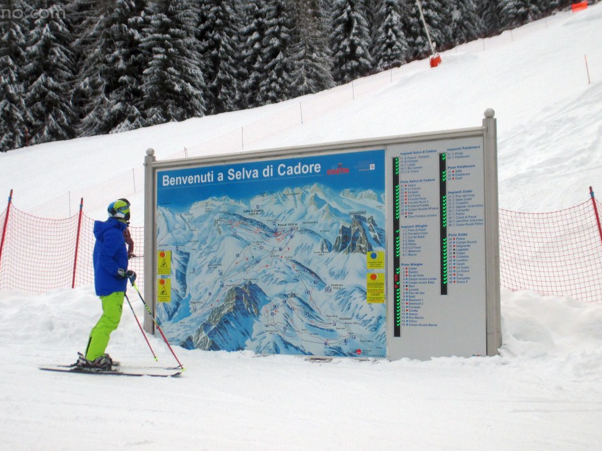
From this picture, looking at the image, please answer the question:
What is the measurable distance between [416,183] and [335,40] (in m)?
36.3

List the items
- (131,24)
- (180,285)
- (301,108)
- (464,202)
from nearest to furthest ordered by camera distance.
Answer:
(464,202)
(180,285)
(301,108)
(131,24)

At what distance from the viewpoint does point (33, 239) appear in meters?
14.0

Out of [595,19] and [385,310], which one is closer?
[385,310]

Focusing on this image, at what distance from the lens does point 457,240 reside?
5.94m

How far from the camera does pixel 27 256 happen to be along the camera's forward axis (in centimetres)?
1274

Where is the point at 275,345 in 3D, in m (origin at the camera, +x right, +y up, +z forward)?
(-0.32, -1.46, 6.61)

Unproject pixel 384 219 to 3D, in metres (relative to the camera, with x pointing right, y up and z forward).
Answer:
(0.95, 0.07, 6.22)

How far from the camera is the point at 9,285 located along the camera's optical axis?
35.5 ft

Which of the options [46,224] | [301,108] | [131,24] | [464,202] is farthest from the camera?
[131,24]

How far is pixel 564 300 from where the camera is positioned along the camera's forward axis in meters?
6.57

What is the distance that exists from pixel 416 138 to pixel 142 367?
13.1ft

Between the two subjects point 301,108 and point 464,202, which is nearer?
point 464,202

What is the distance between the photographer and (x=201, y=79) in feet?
109

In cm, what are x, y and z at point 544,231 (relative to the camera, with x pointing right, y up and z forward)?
(400, -10, 896)

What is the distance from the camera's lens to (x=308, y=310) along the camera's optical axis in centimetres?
650

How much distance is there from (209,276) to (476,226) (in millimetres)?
3366

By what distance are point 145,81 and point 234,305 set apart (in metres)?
28.2

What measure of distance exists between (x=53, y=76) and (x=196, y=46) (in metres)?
9.45

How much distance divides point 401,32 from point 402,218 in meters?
36.9

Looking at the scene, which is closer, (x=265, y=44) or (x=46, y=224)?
(x=46, y=224)

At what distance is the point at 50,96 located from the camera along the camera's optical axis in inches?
1349

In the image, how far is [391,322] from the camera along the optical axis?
240 inches
